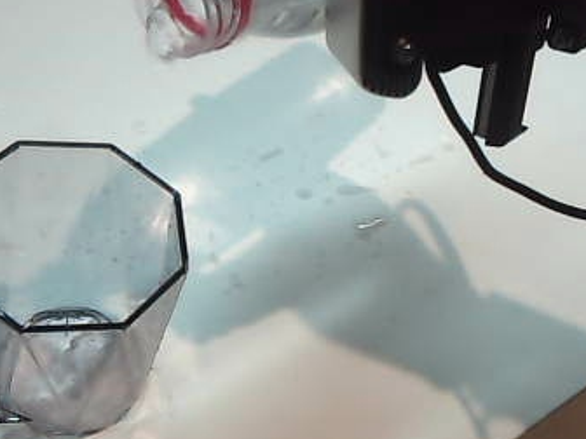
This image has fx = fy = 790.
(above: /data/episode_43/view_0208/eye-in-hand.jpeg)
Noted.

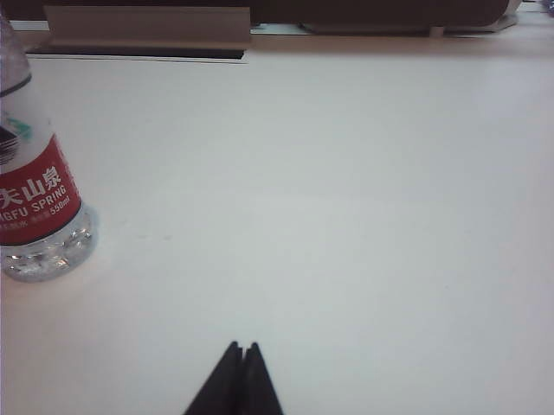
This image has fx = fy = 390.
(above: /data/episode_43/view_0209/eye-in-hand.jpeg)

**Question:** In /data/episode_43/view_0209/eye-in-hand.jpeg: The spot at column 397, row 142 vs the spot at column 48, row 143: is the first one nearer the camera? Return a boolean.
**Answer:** false

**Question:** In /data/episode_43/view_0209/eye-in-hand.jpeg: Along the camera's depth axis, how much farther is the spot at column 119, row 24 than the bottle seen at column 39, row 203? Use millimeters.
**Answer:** 452 millimeters

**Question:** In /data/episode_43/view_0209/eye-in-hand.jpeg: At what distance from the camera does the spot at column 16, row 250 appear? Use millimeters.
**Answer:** 245 millimeters

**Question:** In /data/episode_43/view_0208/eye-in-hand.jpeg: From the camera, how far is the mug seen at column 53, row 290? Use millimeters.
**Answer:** 358 millimeters

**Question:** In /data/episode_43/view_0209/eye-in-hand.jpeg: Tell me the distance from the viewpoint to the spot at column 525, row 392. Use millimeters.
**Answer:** 201 millimeters

